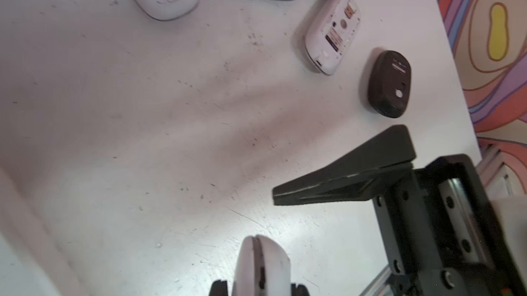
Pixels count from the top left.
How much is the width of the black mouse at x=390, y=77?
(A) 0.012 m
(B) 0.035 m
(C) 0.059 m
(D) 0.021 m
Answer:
(C) 0.059 m
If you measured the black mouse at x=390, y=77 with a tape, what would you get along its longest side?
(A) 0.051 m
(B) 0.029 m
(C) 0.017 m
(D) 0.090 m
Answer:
(D) 0.090 m
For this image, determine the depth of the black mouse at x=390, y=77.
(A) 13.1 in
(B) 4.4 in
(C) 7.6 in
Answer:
(A) 13.1 in
